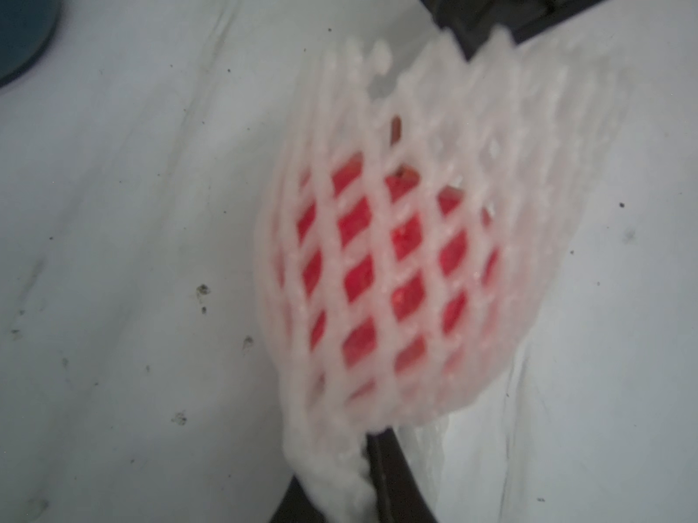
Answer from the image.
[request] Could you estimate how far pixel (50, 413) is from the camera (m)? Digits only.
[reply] 0.094
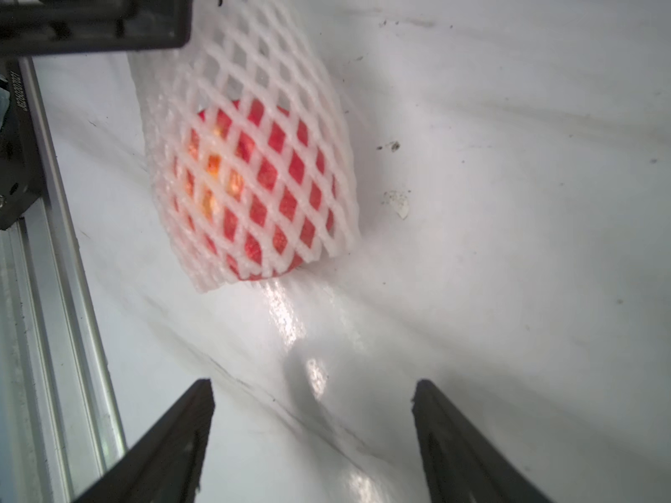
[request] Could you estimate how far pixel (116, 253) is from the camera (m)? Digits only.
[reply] 0.165
